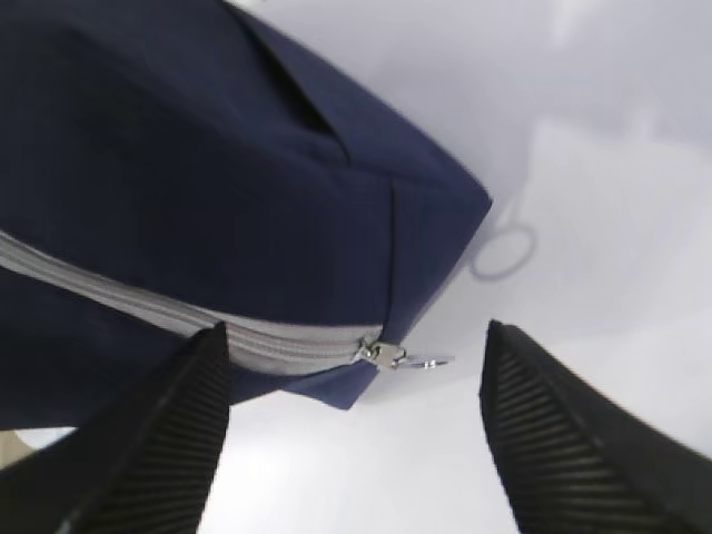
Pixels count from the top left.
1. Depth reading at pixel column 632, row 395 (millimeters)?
About 242 mm from the camera.
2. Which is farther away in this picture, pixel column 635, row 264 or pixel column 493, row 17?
pixel column 493, row 17
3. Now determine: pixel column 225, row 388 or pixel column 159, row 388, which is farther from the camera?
I think pixel column 225, row 388.
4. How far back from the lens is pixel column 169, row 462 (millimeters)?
Roughly 87 mm from the viewpoint.
